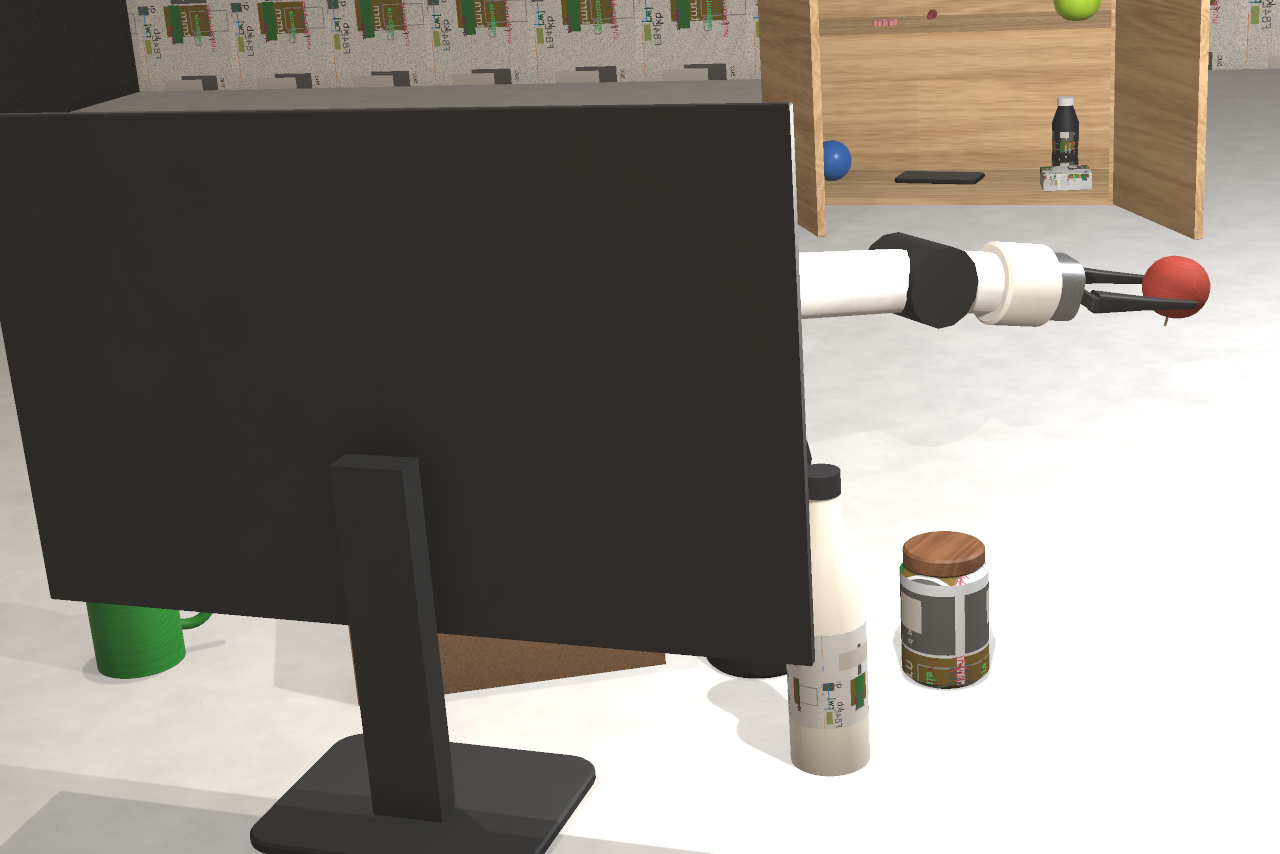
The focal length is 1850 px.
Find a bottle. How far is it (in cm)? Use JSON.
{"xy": [840, 647], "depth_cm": 134.3}
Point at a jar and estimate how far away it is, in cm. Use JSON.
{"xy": [944, 609], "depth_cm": 146.7}
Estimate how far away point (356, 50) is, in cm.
511.6
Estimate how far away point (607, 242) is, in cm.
117.0
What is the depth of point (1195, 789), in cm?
132.4
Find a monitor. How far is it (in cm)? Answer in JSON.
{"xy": [419, 405], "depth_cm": 125.4}
